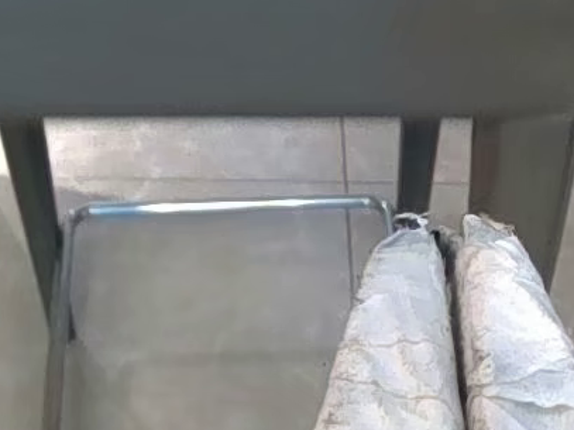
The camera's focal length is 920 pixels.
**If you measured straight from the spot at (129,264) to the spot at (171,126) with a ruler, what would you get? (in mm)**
322 mm

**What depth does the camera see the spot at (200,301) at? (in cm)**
110.2 cm

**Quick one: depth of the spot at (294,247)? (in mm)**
1175 mm

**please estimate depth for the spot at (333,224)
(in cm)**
121.1 cm

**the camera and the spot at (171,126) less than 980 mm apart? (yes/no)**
no

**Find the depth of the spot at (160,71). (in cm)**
40.6 cm

